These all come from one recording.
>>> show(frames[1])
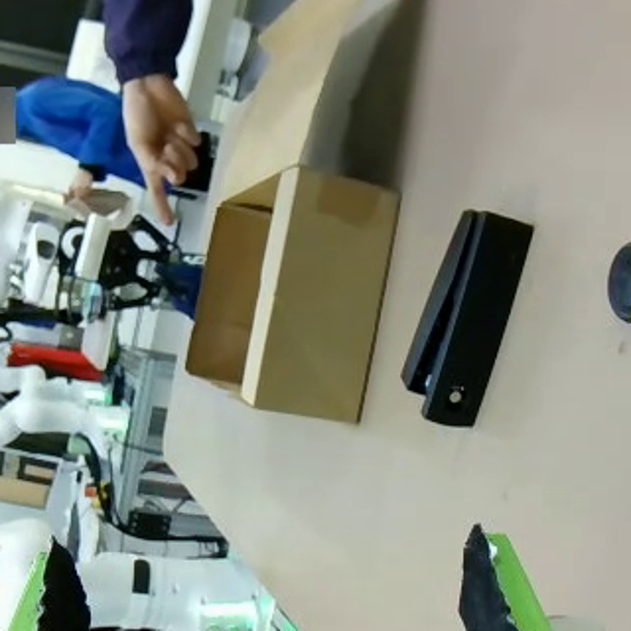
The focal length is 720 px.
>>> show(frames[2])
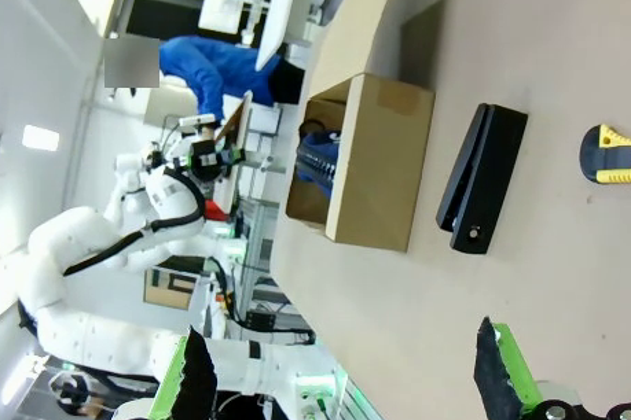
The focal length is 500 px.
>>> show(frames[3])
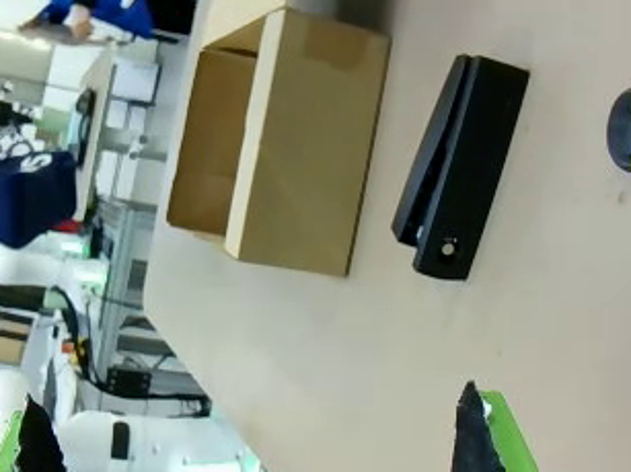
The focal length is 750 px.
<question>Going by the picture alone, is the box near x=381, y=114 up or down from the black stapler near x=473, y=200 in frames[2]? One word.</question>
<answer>Up.</answer>
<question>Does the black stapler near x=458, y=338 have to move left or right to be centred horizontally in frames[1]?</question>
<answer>Left.</answer>
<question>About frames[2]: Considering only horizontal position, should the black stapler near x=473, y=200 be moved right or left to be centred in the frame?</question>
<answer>Left.</answer>
